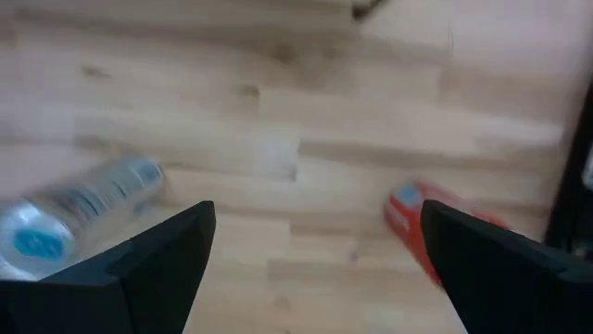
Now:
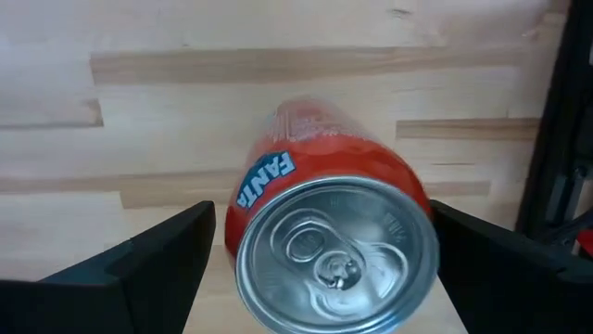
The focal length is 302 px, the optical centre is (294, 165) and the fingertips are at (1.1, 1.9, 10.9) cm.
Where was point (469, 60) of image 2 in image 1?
[514, 169]
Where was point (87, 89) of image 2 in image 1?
[292, 158]
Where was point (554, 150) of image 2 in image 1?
[561, 227]
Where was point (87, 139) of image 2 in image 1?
[283, 188]
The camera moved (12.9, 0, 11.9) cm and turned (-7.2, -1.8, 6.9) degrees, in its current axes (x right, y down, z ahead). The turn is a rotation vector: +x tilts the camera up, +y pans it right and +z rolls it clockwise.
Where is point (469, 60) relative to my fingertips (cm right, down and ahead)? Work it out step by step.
Same point in image 1: (514, 169)
Lens distortion: small
Without the rotation = (514, 169) rotated by (7.2, 1.8, -6.9) degrees = (528, 103)
Parallax in x = 528 - 469 = 59 px
Pixels from centre = 528 - 294 = 234 px
Depth = (focal length × move right - pixels from centre × move ahead) / parallax = (302 × 12.9 - 234 × 11.9) / 59 = (3895.8 - 2784.6) / 59 = 1111.2 / 59 = 18.8 cm
Right of the camera = (x - centre x) × depth / focal length = (469 - 294) × 18.8 / 302 = 10.9 cm
Down from the camera = (y - centre y) × depth / focal length = (60 - 165) × 18.8 / 302 = -6.5 cm
From the fingertips = (right, down, depth) - fingertips = (10.9, -6.5, 18.8) - (1.1, 1.9, 10.9) = (9.8, -8.4, 7.9) cm
Would closing now pinch that exact spot? no
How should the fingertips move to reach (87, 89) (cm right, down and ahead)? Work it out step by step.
Same point in image 1: (292, 158)
Lens distortion: small
Without the rotation = (292, 158) rotated by (7.2, 1.8, -6.9) degrees = (298, 120)
Parallax in x = 298 - 87 = 211 px
Pixels from centre = 298 - 294 = 4 px
Depth = (focal length × move right - pixels from centre × move ahead) / parallax = (302 × 12.9 - 4 × 11.9) / 211 = (3895.8 - 47.6) / 211 = 3848.2 / 211 = 18.2 cm
Right of the camera = (x - centre x) × depth / focal length = (87 - 294) × 18.2 / 302 = -12.5 cm
Down from the camera = (y - centre y) × depth / focal length = (89 - 165) × 18.2 / 302 = -4.6 cm
From the fingertips = (right, down, depth) - fingertips = (-12.5, -4.6, 18.2) - (1.1, 1.9, 10.9) = (-13.6, -6.5, 7.3) cm
Would closing now pinch that exact spot? no
